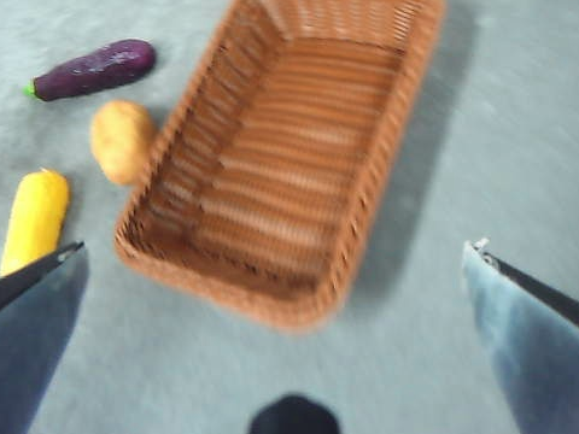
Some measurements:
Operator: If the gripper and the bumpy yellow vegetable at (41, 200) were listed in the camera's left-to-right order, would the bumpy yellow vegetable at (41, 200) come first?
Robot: yes
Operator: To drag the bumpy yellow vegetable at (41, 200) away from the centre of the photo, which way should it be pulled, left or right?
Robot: left
